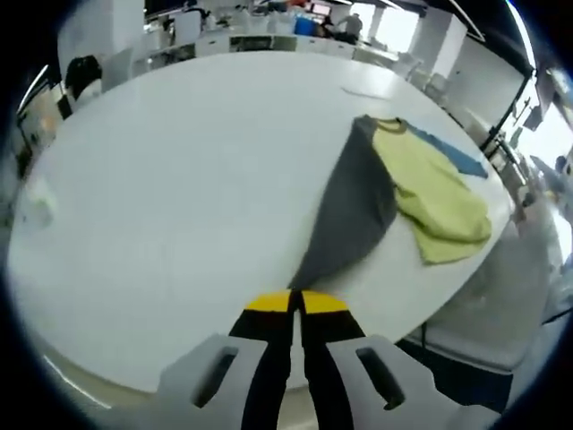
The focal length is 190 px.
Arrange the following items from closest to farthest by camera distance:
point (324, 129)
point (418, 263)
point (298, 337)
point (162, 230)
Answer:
1. point (298, 337)
2. point (162, 230)
3. point (418, 263)
4. point (324, 129)

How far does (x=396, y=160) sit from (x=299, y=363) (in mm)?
364

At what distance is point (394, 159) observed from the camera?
32.7 cm

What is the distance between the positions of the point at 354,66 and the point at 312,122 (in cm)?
75.6

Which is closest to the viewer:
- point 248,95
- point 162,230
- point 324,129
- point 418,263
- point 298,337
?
point 298,337

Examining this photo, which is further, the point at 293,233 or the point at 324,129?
the point at 324,129

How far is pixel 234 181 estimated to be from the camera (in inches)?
9.89

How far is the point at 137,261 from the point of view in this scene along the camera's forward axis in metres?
0.170

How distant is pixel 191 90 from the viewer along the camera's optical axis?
0.407 metres

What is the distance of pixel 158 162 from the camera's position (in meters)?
0.254

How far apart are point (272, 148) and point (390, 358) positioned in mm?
303

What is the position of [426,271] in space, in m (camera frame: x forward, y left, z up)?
(0.213, -0.189, -0.089)

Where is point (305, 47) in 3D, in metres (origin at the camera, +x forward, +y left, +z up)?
(1.653, -0.135, 1.949)

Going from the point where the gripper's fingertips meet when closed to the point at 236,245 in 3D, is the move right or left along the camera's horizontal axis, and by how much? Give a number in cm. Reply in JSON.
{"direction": "left", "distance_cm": 6.2}

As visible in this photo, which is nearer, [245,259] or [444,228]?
[245,259]

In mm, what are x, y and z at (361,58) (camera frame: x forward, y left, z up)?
(2411, -1179, 2669)

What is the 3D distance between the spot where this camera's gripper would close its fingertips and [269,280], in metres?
0.073

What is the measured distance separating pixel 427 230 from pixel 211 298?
1.005 feet

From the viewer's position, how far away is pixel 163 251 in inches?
7.26

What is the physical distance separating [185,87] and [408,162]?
64.3 centimetres

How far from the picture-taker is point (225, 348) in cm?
5.2

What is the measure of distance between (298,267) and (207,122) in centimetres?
32.1

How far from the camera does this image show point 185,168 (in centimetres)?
25.3

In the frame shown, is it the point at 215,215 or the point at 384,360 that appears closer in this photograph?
the point at 384,360

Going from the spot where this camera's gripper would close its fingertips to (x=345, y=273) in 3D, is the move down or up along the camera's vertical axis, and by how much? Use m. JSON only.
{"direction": "down", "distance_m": 0.022}

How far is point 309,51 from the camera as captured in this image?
1715 mm

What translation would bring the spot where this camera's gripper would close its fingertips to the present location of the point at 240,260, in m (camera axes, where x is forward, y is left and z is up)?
(0.072, 0.056, -0.004)
